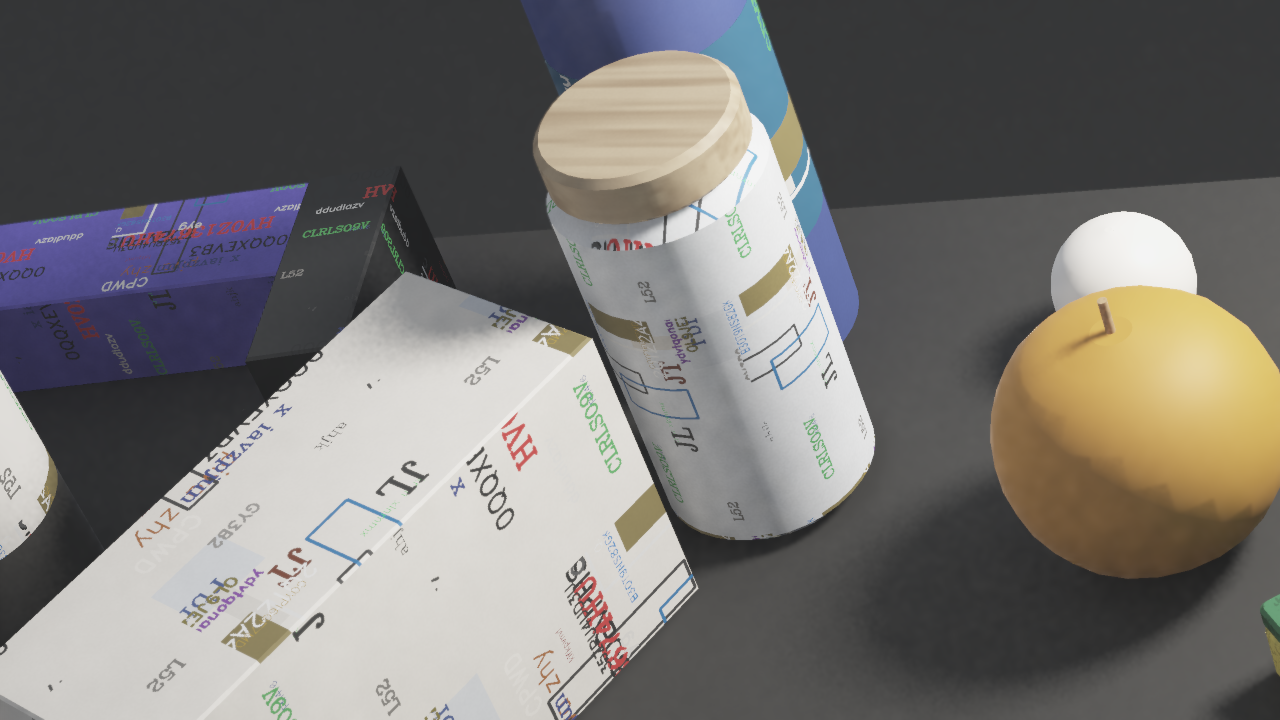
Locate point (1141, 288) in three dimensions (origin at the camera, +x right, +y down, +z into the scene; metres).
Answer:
(0.126, -0.018, 0.807)

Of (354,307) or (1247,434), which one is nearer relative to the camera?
(1247,434)

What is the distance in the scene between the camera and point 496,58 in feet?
7.745

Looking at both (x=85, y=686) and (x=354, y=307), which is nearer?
(x=85, y=686)

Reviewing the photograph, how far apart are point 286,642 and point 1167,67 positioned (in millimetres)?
1429

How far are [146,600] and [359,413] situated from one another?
7.4cm

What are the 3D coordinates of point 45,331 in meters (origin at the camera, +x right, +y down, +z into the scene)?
(-0.189, -0.009, 1.017)

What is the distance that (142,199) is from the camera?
7.765 ft

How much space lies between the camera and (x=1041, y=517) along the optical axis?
0.796 metres

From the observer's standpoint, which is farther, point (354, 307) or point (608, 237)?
point (354, 307)

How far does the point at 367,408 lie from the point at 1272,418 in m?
0.228

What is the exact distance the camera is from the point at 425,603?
0.794m

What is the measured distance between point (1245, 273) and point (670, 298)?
7.18 inches

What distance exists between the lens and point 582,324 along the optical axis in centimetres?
97.4

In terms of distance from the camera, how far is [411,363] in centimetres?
82.7

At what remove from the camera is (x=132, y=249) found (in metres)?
1.015

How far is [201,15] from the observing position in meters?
2.542

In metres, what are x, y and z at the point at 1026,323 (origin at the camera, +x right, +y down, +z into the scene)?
(0.110, -0.010, 0.911)

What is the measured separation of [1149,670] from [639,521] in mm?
140

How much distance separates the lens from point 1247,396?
783mm

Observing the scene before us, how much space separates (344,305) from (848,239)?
171 mm
